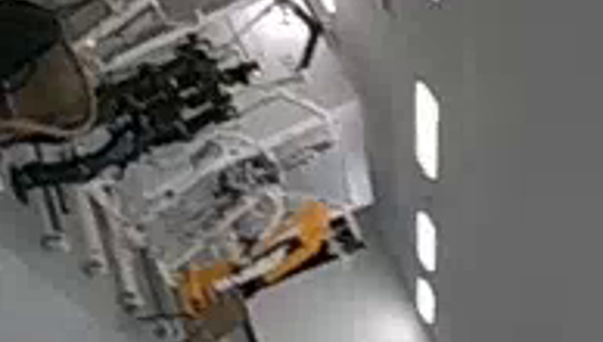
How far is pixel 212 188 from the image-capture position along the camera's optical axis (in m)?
4.28

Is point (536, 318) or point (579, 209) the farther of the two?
point (536, 318)

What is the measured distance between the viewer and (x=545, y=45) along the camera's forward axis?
11.705 feet

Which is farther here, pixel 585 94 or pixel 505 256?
pixel 505 256

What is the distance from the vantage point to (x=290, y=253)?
21.542 ft

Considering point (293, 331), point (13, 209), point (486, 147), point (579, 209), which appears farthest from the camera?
point (293, 331)

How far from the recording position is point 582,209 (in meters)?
3.96

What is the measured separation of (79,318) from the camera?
3.47 meters

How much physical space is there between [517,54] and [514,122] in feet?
1.91

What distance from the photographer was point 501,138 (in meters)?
4.64

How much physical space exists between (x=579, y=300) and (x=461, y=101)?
1535 mm

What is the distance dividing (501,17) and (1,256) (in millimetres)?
2886

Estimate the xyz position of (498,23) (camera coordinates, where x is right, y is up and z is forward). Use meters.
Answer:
(1.053, 0.806, 3.947)

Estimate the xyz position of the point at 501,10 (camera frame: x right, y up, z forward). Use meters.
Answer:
(1.044, 0.853, 3.858)

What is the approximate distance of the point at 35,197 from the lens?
3.59 m

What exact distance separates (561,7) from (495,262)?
3077 mm

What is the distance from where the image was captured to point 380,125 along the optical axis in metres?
7.79

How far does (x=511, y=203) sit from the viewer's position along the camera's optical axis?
4.97 m

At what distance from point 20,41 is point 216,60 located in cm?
134.0

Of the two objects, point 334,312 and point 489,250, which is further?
point 334,312

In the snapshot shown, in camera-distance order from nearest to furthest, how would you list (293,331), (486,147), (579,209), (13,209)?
(13,209) < (579,209) < (486,147) < (293,331)

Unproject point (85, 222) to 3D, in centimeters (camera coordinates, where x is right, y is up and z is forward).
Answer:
(-135.3, -32.1, 406.9)

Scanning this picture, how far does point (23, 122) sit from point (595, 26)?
237.4 cm
